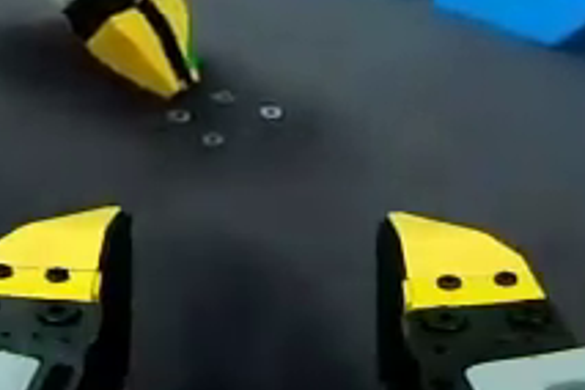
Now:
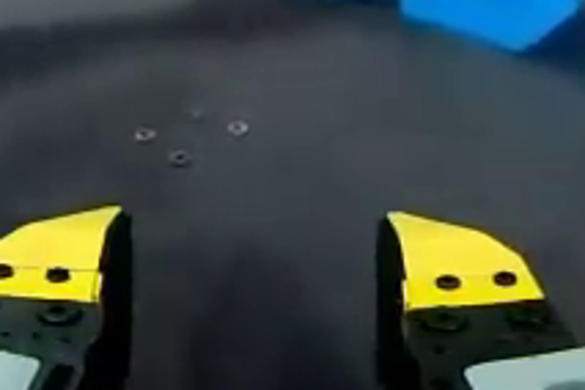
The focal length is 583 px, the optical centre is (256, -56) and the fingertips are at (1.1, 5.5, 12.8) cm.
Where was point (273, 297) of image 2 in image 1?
[283, 293]
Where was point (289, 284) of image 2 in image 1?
[301, 278]
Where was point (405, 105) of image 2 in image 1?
[435, 96]
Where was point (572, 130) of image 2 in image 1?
out of view
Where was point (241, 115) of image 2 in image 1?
[273, 100]
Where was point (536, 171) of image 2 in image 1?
[563, 165]
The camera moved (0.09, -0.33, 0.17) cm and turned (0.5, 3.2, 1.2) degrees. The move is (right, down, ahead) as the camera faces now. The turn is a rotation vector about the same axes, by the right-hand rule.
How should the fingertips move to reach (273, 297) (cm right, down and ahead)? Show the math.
Match in image 1: (283, 293)
Lens distortion: too large to triangulate
Estimated depth ~ 15.6 cm
Right of the camera ~ 0.5 cm
Down from the camera ~ 10.9 cm
From the fingertips = (right, down, depth) - fingertips = (0.5, 10.9, 15.6) - (1.1, 5.5, 12.8) = (-0.6, 5.4, 2.8) cm
If I closed now, would that point be between the fingertips? no
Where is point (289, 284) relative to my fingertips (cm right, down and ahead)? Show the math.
Match in image 1: (301, 278)
Lens distortion: too large to triangulate
Estimated depth ~ 16.3 cm
Right of the camera ~ 1.0 cm
Down from the camera ~ 10.8 cm
From the fingertips = (right, down, depth) - fingertips = (1.0, 10.8, 16.3) - (1.1, 5.5, 12.8) = (-0.1, 5.3, 3.5) cm
If I closed now, would that point be between the fingertips? no
